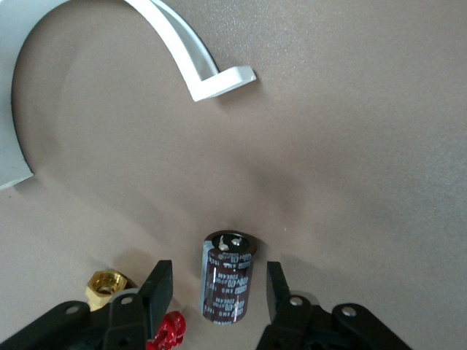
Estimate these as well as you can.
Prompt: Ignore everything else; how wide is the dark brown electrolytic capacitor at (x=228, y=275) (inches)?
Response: Somewhere near 1.1 in.

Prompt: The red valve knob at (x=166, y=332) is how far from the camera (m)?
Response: It's roughly 0.177 m from the lens.

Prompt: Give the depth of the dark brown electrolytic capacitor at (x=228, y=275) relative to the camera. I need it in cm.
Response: That's 15.1 cm.

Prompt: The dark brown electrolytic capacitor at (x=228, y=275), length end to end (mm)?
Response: It measures roughly 53 mm.

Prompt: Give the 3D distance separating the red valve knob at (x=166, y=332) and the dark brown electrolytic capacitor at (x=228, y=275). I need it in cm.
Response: Straight line: 6.5 cm.

